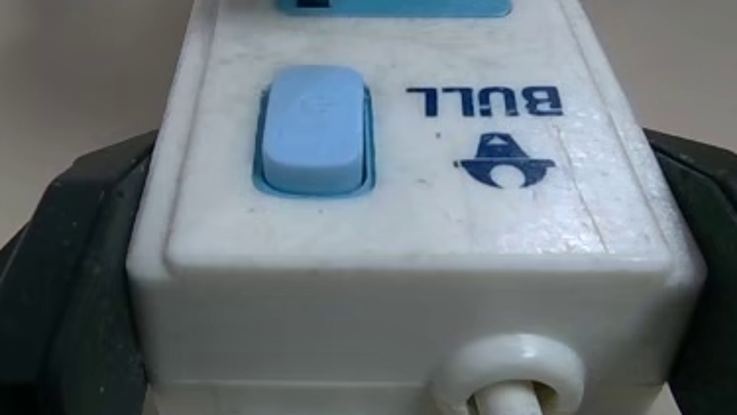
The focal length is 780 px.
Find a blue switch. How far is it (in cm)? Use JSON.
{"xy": [313, 134], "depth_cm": 8.3}
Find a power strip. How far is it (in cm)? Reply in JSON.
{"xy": [331, 323], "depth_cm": 7.8}
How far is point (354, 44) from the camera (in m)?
0.101
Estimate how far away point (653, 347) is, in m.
0.079
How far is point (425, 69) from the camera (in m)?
0.097
